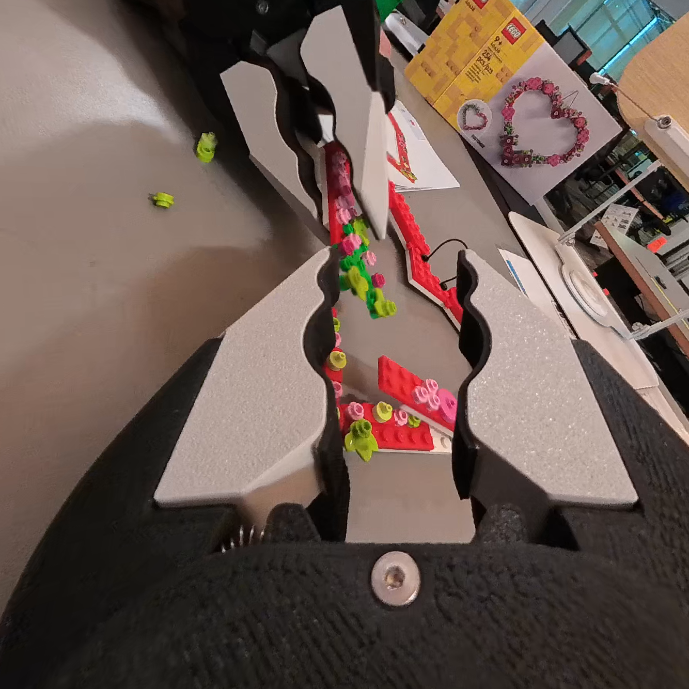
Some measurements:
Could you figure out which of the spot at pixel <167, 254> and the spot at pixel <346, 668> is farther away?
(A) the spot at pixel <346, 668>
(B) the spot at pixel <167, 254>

B

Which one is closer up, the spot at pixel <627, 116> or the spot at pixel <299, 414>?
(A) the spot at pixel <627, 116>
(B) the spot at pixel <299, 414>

B

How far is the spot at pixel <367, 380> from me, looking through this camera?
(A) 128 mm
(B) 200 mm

B

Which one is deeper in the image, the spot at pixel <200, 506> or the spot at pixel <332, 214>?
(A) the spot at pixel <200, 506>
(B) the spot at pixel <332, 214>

B

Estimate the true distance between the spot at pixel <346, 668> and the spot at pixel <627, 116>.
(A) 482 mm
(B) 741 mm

A

